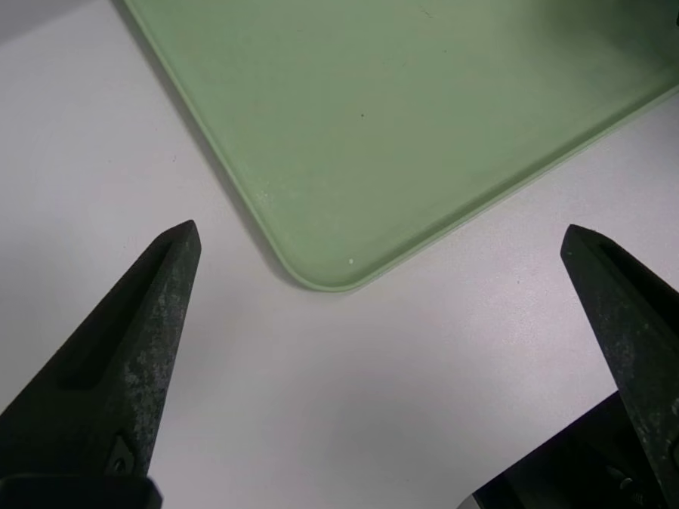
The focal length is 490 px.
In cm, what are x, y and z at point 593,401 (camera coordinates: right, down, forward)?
(15.8, 9.1, 29.8)

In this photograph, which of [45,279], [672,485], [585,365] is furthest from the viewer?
[585,365]

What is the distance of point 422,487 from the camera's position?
28.4cm

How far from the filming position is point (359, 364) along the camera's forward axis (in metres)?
0.286

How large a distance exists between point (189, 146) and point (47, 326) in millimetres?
129

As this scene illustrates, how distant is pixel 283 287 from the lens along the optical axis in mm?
286

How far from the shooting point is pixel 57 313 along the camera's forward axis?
27.2 cm

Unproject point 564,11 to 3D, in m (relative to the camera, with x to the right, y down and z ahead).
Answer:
(0.149, -0.161, 0.319)

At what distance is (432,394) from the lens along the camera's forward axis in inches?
11.38

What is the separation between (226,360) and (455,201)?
0.547ft

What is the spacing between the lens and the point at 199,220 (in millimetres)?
284

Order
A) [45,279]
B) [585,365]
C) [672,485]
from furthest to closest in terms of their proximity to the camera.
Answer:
[585,365], [45,279], [672,485]

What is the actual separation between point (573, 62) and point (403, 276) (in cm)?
18.2

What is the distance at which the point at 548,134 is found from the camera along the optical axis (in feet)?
1.016

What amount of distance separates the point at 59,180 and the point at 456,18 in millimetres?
261

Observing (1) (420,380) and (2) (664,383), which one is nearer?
(2) (664,383)

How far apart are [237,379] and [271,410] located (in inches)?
1.04

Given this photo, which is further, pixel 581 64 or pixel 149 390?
pixel 581 64

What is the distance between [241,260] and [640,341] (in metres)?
0.225

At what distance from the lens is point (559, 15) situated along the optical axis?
31.8 cm

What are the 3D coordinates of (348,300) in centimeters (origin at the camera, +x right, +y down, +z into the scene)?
(0.5, 2.7, 28.9)

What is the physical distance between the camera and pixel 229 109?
29.1 cm

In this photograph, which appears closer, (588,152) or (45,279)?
(45,279)
